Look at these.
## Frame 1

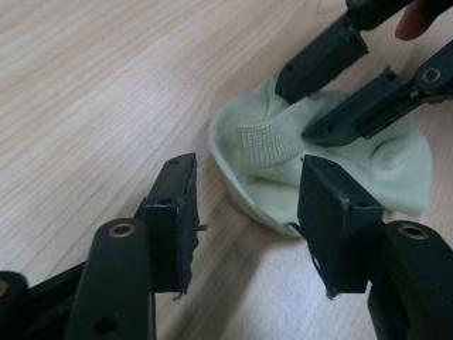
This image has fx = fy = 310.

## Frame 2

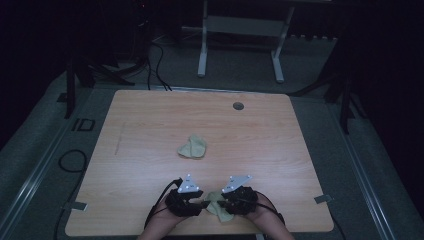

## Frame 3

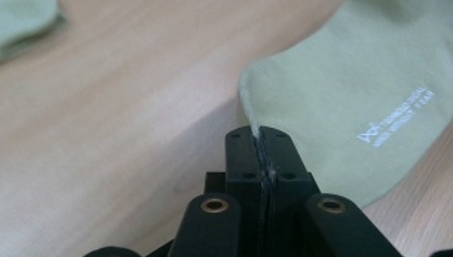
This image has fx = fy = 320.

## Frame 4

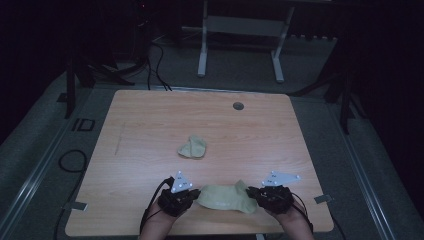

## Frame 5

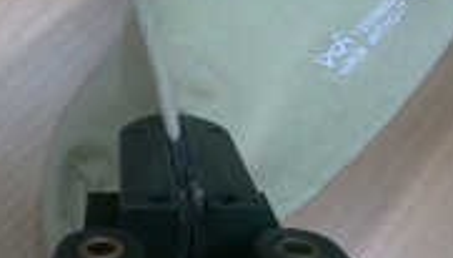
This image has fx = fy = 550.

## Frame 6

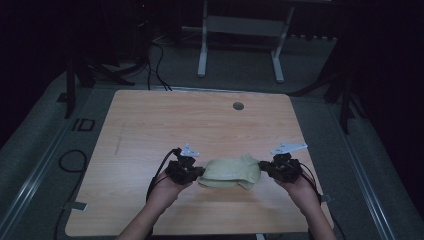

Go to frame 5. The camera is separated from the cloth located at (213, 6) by 12.9 centimeters.
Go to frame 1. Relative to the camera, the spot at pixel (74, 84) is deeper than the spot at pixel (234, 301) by 3.1 centimeters.
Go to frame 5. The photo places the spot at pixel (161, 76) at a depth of 10.4 centimeters.
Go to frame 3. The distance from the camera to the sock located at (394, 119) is 13.2 centimeters.
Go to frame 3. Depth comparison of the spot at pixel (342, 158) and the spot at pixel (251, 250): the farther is the spot at pixel (342, 158).
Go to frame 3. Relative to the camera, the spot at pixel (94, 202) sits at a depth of 15.1 centimeters.
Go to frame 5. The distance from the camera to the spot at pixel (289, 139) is 12.4 centimeters.
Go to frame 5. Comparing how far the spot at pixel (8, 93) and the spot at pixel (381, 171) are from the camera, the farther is the spot at pixel (381, 171).
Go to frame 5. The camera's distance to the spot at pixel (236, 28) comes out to 12.9 centimeters.
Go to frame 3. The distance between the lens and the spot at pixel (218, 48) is 21.8 centimeters.
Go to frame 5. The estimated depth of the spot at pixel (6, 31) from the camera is 20.0 centimeters.
